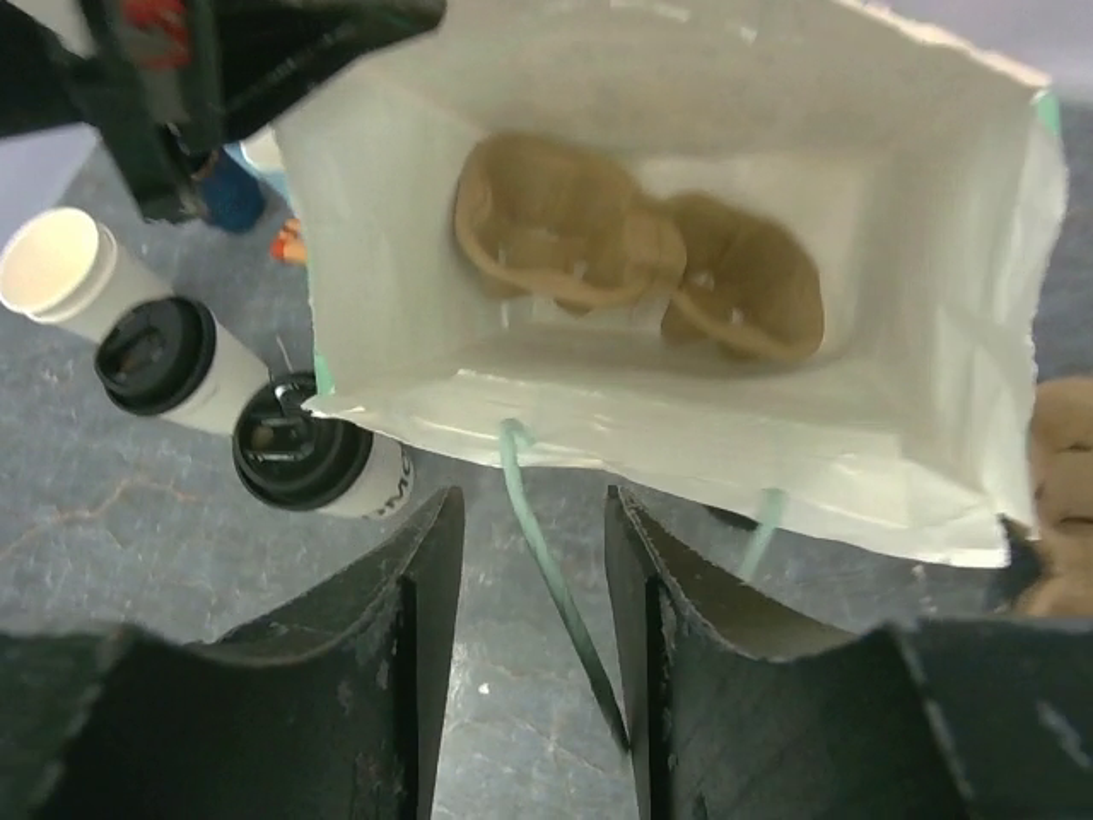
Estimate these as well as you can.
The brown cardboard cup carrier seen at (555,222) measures 12.1 centimeters across.
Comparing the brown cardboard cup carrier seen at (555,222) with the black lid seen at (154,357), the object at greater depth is the black lid.
